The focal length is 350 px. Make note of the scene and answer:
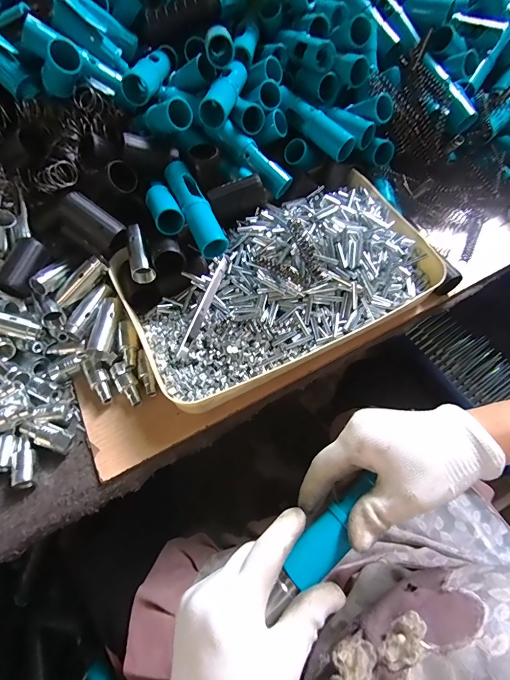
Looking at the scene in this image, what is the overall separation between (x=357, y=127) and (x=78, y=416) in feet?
1.49

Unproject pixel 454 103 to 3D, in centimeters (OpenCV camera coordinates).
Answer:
(25.2, -29.8, 43.6)

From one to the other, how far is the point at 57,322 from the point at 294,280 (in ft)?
0.86

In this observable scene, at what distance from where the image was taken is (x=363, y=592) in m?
0.31

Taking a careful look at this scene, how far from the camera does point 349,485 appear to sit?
0.885 feet

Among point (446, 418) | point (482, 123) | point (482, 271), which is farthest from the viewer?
point (482, 271)

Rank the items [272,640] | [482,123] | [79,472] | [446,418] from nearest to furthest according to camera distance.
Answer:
[272,640] → [446,418] → [79,472] → [482,123]

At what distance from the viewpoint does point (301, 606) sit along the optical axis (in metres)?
0.23

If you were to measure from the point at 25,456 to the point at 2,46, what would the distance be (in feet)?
1.39

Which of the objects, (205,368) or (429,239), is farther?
(429,239)

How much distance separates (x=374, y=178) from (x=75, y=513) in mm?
502

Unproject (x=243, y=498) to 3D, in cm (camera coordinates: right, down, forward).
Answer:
(-2.5, 36.6, 79.7)

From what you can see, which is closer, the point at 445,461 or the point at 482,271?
the point at 445,461

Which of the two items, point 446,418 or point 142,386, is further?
point 142,386

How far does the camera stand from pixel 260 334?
34.8 cm

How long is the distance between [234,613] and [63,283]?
356 millimetres

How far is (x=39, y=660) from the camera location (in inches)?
18.99

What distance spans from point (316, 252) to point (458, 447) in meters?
0.22

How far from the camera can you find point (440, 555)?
1.212ft

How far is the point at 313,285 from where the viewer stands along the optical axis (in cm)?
35.5

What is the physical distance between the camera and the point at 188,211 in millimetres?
365

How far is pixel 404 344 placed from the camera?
0.59 m

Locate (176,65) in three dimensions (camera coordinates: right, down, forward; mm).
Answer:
(-101, -352, 442)
